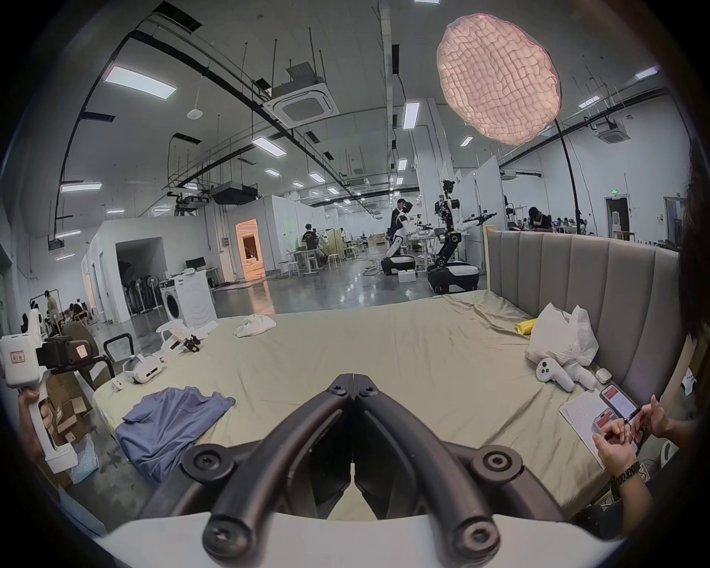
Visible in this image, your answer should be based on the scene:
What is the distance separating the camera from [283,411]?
474 mm

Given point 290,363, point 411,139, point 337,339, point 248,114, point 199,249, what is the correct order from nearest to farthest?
1. point 290,363
2. point 337,339
3. point 248,114
4. point 411,139
5. point 199,249

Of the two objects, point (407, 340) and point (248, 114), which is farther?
point (248, 114)

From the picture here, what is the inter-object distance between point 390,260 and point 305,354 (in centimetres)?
370.1

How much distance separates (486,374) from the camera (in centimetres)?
48.0

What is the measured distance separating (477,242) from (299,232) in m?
6.147

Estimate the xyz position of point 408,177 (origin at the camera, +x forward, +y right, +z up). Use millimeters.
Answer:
(6921, 1957, 3915)

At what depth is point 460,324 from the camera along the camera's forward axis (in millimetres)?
795

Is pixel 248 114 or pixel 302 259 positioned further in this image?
pixel 302 259

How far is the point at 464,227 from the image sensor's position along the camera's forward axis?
238.4 centimetres

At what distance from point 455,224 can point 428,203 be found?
11.836 ft

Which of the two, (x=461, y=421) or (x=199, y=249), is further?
(x=199, y=249)

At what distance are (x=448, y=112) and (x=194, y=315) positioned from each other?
330.79 inches

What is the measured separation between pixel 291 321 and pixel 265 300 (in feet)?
10.837

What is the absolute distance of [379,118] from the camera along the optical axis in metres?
5.559

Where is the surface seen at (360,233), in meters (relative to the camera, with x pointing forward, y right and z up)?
(7.407, 0.203, 1.829)

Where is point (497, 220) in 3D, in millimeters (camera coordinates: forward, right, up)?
(2371, 1955, 870)

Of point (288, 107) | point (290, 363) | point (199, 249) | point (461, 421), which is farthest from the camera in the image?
point (199, 249)

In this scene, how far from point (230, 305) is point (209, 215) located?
4734 millimetres

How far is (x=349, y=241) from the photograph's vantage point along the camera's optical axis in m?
7.242

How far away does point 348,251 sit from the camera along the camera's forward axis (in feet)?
23.926

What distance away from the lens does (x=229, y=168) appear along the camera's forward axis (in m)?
5.865

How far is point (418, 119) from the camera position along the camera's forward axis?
4977mm
